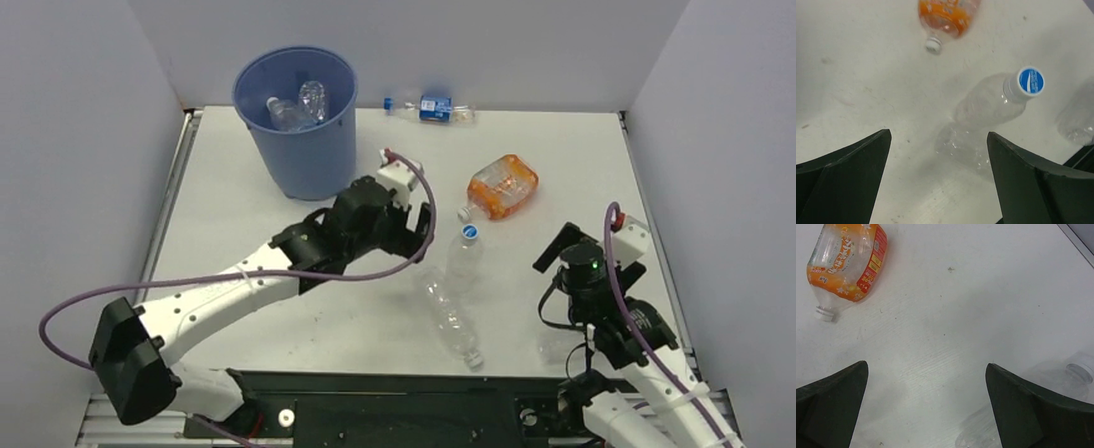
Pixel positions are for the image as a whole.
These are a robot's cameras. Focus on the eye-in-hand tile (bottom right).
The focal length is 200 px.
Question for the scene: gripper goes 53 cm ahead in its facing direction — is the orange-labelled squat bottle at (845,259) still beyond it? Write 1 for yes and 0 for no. 0
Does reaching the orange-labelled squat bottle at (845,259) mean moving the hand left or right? Looks like left.
